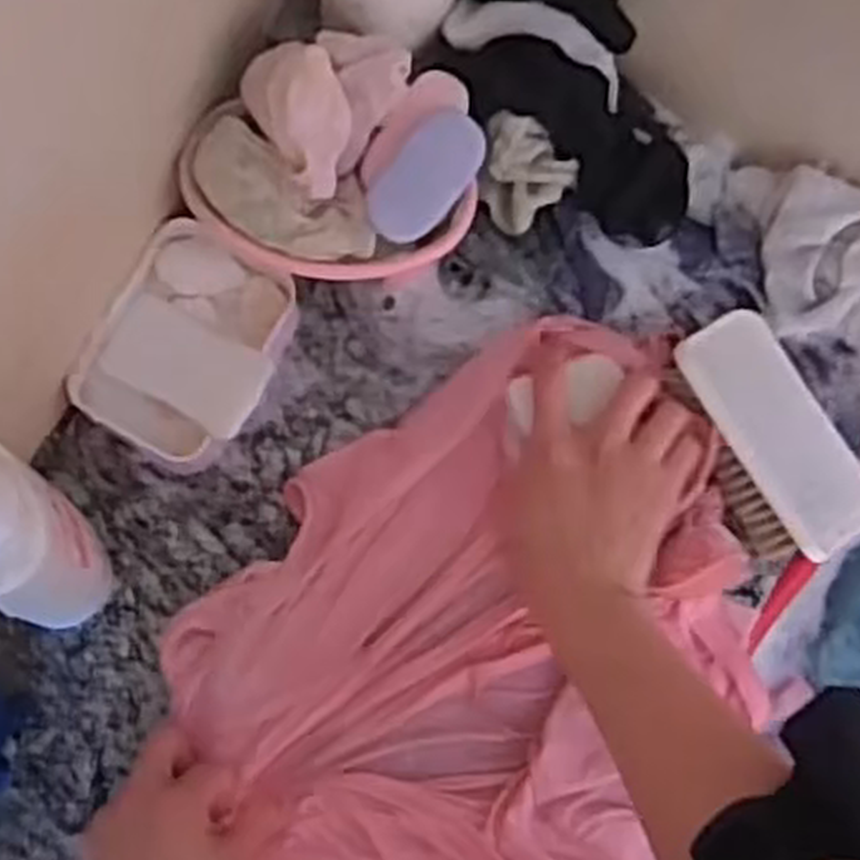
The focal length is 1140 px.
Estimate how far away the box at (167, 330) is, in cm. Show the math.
Edges: (243, 260), (128, 444)
Physical size ≈ 12.4 cm
Size in the image = √((243 - 128)² + (444 - 260)²) = 217 px
Distance = focal length × physical size / size in the image = 1140 × 12.4 / 217 = 65.1 cm
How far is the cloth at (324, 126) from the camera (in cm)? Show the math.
Edges: (407, 50), (309, 197)
Physical size ≈ 9.0 cm
Size in the image = √((407 - 309)² + (197 - 50)²) = 177 px
Distance = focal length × physical size / size in the image = 1140 × 9.0 / 177 = 58.0 cm
